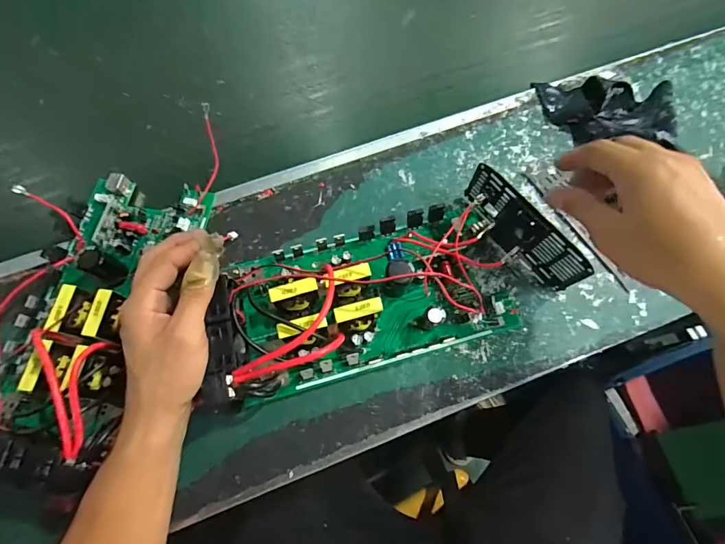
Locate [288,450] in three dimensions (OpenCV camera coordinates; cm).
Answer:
(-6.4, 15.3, 33.3)

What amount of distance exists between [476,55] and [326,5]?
8.09 inches

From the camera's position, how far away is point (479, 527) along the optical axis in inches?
19.59

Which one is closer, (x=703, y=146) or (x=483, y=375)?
(x=483, y=375)

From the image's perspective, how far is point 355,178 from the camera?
0.415 meters

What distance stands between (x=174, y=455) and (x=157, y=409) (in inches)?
1.97

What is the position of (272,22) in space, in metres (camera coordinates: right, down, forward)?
(-0.115, -0.317, 0.493)

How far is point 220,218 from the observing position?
0.403m

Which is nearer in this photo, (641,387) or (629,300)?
(629,300)

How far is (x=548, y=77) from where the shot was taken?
1.513 feet

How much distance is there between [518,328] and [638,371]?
0.610 meters

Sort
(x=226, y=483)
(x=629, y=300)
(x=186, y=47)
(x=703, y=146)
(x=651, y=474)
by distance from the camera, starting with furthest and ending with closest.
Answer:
(x=651, y=474)
(x=186, y=47)
(x=703, y=146)
(x=629, y=300)
(x=226, y=483)

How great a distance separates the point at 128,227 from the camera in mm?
387

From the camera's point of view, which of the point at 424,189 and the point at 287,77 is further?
the point at 287,77

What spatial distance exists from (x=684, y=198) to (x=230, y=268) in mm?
341

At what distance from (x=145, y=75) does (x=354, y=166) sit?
0.875 ft

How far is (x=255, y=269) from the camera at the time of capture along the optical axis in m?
0.371

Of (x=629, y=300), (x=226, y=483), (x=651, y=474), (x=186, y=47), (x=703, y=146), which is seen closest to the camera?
(x=226, y=483)

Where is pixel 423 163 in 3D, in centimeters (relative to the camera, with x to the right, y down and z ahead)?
(6.6, -11.7, 42.0)

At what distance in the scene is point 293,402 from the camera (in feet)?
1.124

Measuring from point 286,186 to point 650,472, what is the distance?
98.1 cm

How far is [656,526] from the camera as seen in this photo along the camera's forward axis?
816mm

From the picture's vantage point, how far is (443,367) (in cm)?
35.4
